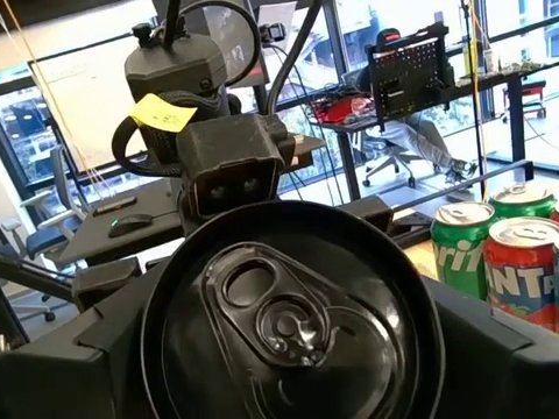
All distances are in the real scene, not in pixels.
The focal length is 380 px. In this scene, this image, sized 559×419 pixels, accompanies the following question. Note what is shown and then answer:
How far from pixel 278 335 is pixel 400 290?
0.095 feet

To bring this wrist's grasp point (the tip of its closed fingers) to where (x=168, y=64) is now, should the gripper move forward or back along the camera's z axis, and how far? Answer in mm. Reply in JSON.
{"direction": "forward", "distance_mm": 127}

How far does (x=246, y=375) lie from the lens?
7.6 centimetres

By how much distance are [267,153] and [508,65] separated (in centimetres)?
313.0

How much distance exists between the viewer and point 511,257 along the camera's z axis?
0.33 metres

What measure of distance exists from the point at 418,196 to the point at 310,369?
3.13 metres

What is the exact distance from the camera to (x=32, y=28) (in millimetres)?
2874

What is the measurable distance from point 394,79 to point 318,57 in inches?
54.35

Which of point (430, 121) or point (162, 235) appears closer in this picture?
point (162, 235)

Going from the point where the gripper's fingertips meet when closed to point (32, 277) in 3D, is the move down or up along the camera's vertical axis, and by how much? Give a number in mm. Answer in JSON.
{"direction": "down", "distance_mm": 85}

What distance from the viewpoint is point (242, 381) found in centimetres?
7.6

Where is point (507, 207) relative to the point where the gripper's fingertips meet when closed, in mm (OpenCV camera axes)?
(230, -20, 291)

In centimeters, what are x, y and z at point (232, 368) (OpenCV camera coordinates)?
(-1.0, 3.3, 7.7)

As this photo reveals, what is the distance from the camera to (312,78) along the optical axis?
348.3cm

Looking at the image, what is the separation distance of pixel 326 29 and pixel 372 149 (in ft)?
3.81

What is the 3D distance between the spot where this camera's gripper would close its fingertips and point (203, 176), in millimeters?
96

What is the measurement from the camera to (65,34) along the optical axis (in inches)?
115.89

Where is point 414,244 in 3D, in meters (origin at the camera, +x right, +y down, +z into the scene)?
(0.242, 0.064, 0.699)

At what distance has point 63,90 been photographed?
2.93 m

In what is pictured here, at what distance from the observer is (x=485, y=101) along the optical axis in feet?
11.88

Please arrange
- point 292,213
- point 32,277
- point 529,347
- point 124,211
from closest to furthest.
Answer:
point 529,347
point 292,213
point 32,277
point 124,211

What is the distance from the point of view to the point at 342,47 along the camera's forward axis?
3472 millimetres

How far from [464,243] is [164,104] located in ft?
1.02

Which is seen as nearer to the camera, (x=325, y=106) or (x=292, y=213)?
(x=292, y=213)

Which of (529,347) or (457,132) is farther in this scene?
(457,132)

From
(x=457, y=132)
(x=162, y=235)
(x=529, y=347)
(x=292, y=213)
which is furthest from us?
(x=457, y=132)

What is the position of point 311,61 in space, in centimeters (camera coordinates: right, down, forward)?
(28.6, -135.4, 344.9)
